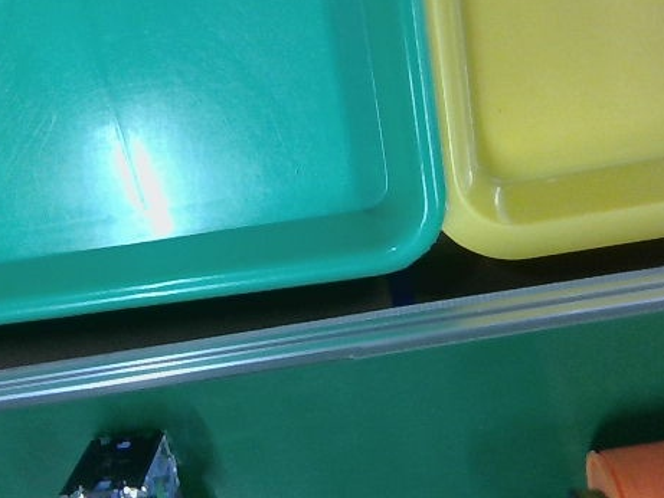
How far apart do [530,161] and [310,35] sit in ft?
0.334

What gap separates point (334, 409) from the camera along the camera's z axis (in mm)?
244

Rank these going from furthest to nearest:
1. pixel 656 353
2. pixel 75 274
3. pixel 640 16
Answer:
pixel 75 274
pixel 640 16
pixel 656 353

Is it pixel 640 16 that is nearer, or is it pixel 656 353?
pixel 656 353

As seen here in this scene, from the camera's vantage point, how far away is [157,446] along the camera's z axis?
0.242 metres

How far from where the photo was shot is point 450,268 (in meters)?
0.292

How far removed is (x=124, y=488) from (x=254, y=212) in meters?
0.120

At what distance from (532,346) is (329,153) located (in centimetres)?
10.9

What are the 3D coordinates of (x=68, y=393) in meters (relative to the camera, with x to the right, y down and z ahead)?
(-0.098, 0.054, 0.245)

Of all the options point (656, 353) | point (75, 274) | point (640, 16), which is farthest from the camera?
point (75, 274)

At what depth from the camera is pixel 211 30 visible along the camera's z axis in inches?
10.32

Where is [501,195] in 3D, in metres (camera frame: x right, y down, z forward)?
(0.068, -0.022, 0.271)

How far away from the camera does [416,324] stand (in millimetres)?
240

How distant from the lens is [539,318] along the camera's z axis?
0.750 feet

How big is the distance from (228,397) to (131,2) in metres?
0.157

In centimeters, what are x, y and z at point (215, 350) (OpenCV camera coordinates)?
(-4.4, 3.8, 25.1)

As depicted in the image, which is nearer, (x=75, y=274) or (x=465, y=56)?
(x=465, y=56)

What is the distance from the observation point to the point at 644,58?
262 millimetres

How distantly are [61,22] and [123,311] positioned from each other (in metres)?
0.124

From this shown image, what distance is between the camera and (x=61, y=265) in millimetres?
290

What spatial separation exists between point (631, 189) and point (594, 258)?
0.030m

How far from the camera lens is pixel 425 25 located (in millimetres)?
237
